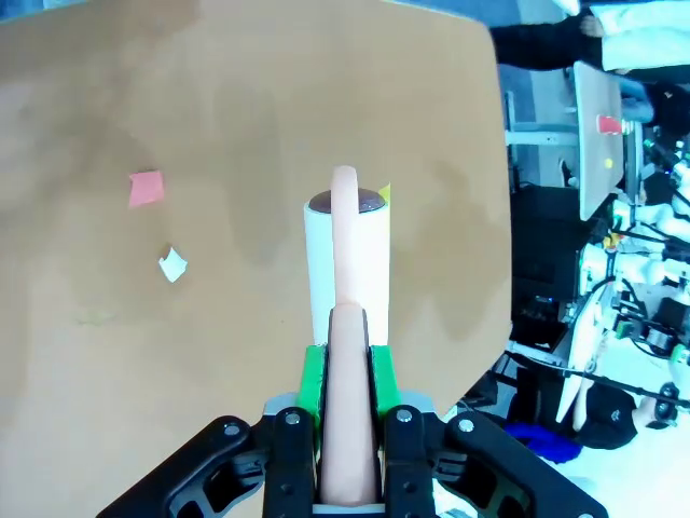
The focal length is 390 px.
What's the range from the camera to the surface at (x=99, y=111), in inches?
8.3 in.
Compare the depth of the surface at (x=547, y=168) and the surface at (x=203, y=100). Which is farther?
The surface at (x=547, y=168).
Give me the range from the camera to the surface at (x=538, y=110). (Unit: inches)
110.9 in.
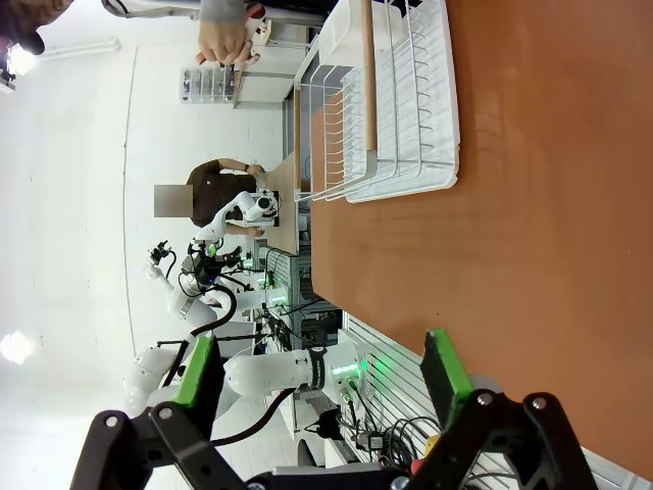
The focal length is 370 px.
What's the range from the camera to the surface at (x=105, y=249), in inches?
124.0 in.
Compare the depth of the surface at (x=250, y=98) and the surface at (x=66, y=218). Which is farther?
The surface at (x=250, y=98).
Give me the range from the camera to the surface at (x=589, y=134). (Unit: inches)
11.2 in.
